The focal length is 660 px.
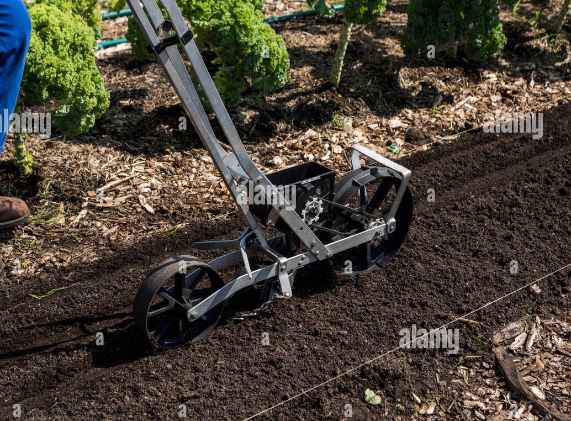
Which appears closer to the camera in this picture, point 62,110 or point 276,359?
point 276,359

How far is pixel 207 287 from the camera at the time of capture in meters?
4.28

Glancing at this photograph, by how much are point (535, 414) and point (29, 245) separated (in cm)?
346

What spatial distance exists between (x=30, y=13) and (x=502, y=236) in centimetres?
383

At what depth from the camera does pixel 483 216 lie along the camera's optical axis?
501 cm

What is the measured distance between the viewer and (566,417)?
3.54 metres

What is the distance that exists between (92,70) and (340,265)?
2397 mm

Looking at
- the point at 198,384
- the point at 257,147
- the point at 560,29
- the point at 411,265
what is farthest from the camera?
the point at 560,29

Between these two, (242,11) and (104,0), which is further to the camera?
(104,0)

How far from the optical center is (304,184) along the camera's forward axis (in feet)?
13.0

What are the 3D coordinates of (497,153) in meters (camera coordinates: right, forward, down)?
(1.83, 5.78, -0.49)

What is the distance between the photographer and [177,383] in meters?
3.66

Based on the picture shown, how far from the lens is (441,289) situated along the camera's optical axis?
14.3 feet

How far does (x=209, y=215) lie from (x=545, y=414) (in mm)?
2670

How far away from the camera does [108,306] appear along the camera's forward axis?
415 centimetres

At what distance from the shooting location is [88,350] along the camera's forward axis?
12.6 feet

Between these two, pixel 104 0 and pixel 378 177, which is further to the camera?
pixel 104 0

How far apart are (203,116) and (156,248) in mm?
1575

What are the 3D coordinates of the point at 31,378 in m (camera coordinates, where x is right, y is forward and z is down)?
(-1.43, 3.68, 0.95)

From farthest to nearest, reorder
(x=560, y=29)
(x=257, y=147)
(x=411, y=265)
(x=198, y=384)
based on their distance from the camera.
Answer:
(x=560, y=29) > (x=257, y=147) > (x=411, y=265) > (x=198, y=384)

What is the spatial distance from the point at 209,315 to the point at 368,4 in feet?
10.4

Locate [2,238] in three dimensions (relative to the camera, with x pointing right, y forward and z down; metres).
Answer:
(-2.04, 4.71, 0.20)

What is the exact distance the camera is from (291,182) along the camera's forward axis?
418cm
